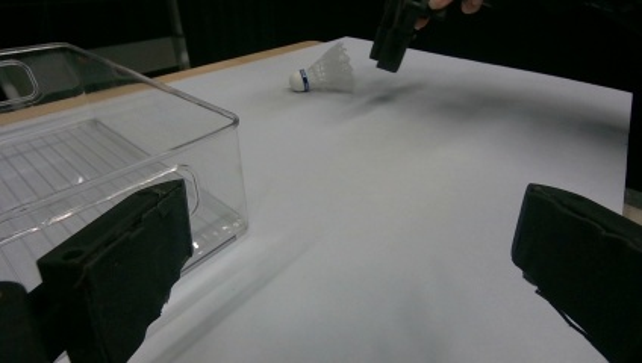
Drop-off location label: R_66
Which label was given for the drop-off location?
R_66
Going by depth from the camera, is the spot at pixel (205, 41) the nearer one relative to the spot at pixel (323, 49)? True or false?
false
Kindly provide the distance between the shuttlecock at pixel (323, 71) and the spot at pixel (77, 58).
~26.9 cm
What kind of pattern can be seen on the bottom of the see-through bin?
Parallel lines or ridges.
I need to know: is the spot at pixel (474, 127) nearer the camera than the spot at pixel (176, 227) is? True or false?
false
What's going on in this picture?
A robot's gripper view shows a white surface with a clear plastic container on the left, a shuttlecock toward the back, and a dark gripper-like device near the top.
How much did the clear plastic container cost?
I can't tell its price from the photo.
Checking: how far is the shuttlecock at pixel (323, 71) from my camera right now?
~44.1 cm
